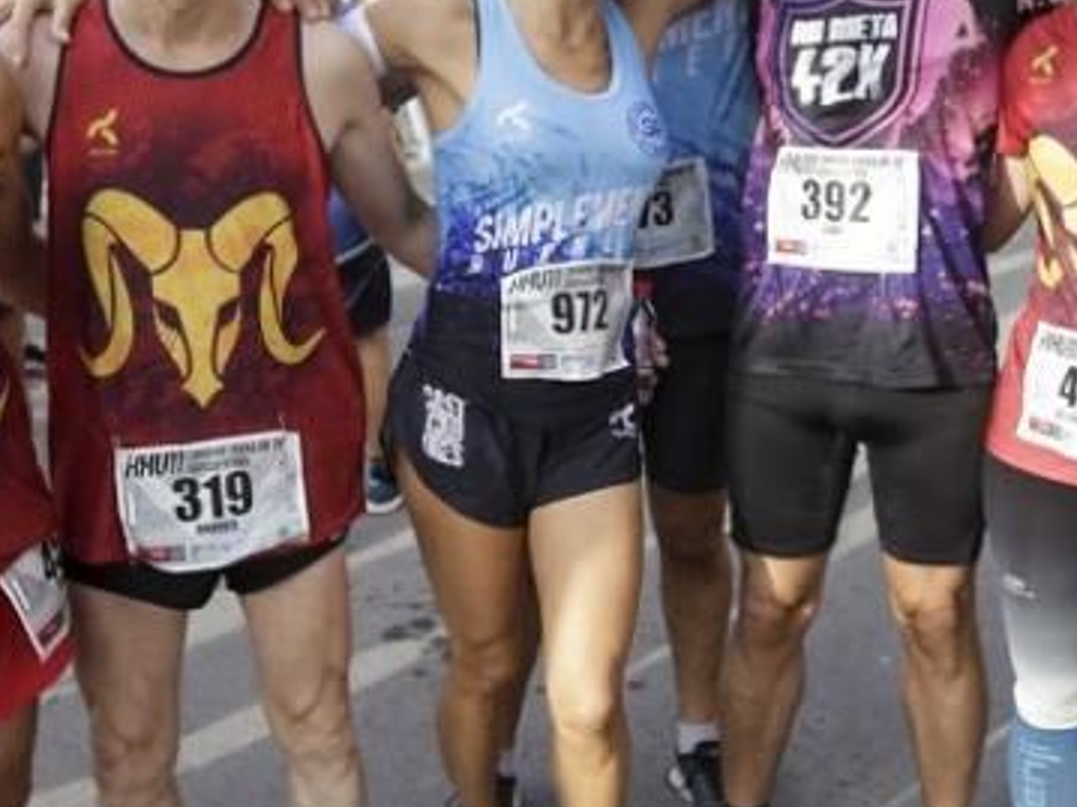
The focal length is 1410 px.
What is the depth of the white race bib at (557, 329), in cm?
248.8
